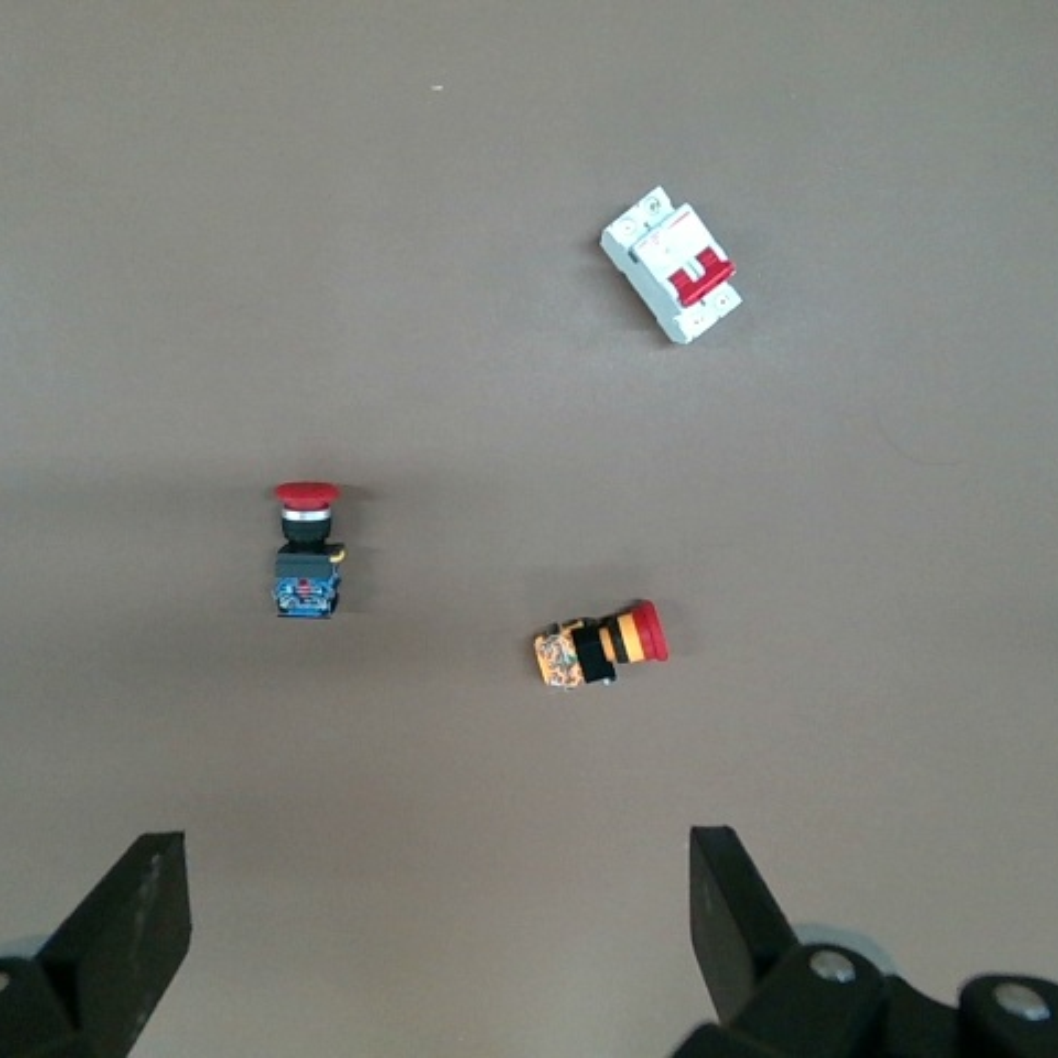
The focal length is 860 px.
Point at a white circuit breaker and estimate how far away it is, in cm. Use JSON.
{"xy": [662, 247], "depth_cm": 43.6}
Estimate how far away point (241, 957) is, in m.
0.576
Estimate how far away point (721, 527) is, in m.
0.526
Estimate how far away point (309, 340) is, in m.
0.506
